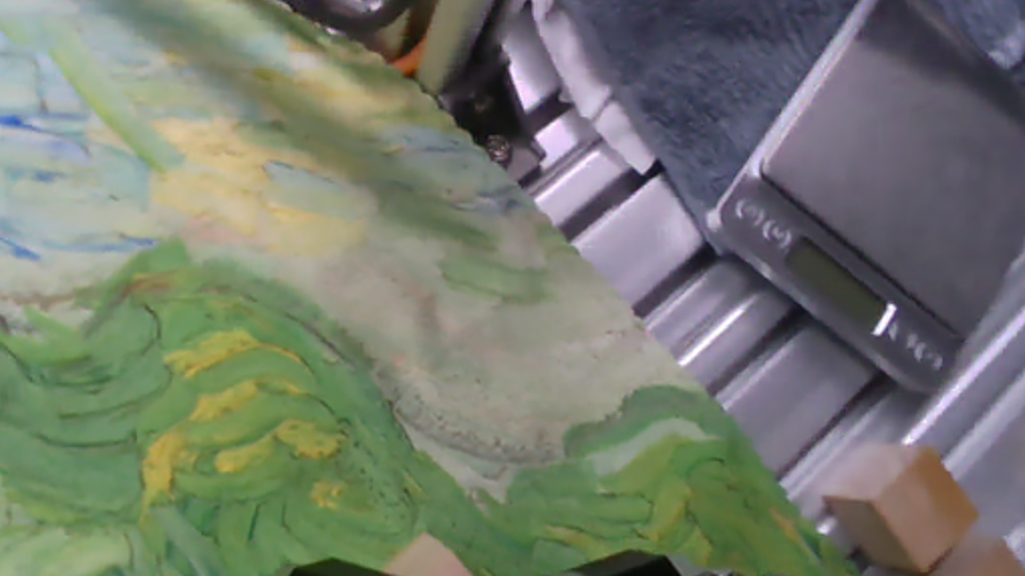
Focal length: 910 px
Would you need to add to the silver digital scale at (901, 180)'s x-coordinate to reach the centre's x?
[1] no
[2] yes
1
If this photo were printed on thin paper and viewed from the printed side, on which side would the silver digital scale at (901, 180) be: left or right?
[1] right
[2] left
1
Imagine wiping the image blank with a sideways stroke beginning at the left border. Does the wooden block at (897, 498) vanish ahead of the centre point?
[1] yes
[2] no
2
